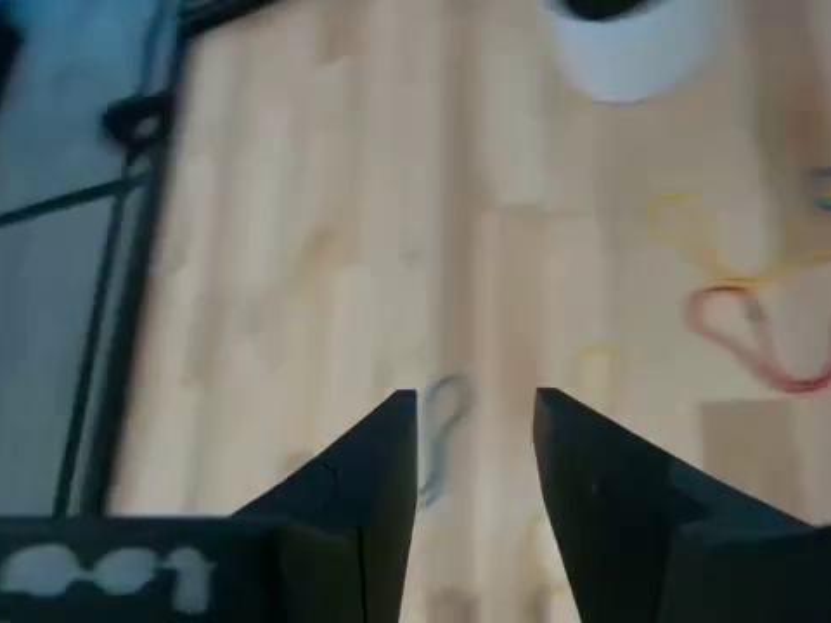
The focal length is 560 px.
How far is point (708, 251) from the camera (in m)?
0.337
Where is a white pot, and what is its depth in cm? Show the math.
Pixel: (631, 52)
Edge pixels: (560, 51), (708, 51)
Size in the image = 708 − 560 = 148 px
Real size ≈ 9.7 cm
Distance = focal length × real size ÷ size in the image = 560 × 9.7 ÷ 148 = 36.7 cm
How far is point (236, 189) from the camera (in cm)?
54.4
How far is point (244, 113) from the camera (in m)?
0.571
